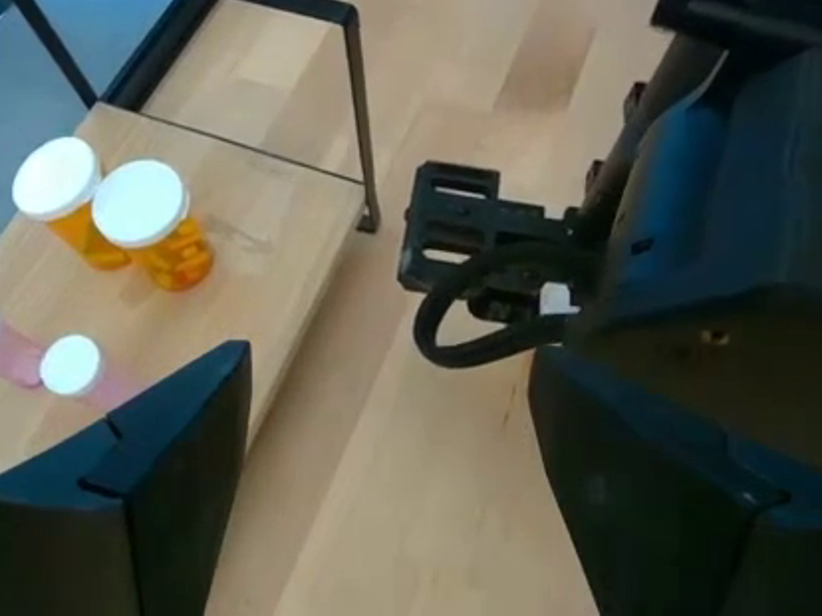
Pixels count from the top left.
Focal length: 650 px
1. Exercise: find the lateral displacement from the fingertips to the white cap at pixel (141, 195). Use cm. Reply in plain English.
Centering the tool tip on the white cap at pixel (141, 195) calls for a sideways translation of 10.4 cm left.
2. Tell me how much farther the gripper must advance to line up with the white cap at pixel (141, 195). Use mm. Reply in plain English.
The forward offset of the white cap at pixel (141, 195) from the gripper's fingertips along the gripper's pointing direction is 204 mm.
